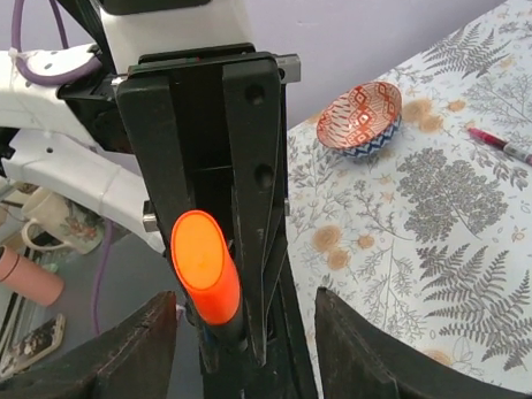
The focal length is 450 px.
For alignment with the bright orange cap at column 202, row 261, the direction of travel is left.
